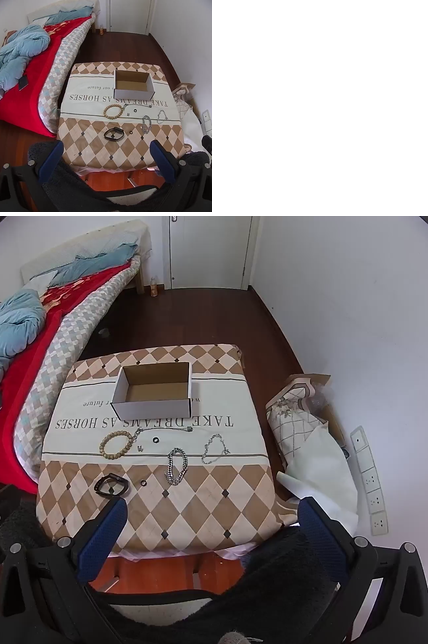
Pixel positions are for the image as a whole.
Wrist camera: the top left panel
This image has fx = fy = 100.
The cardboard box near (133, 86) and pixel (22, 129) differ in depth, and the closer of them is the cardboard box near (133, 86).
Of pixel (56, 89) and pixel (76, 36), the more remote from the camera is pixel (76, 36).
The depth of pixel (136, 119) is 43 cm.
Looking through the camera, pixel (97, 68) is about 59 cm away.
